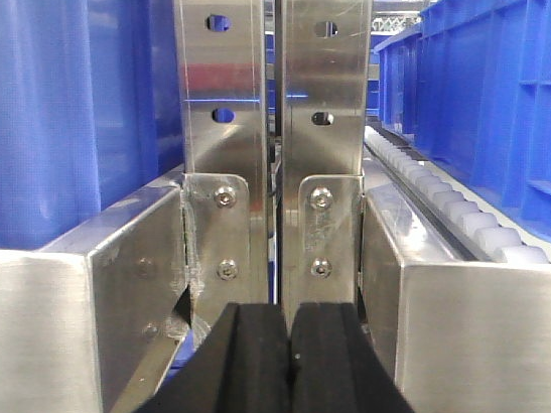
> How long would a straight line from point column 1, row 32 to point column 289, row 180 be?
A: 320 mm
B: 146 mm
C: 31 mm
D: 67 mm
B: 146 mm
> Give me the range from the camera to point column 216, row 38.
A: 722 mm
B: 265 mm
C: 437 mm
B: 265 mm
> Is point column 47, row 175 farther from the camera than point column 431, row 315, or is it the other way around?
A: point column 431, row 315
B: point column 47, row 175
B: point column 47, row 175
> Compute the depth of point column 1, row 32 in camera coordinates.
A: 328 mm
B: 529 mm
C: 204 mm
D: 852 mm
C: 204 mm
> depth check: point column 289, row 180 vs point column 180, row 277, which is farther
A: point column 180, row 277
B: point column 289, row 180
A: point column 180, row 277
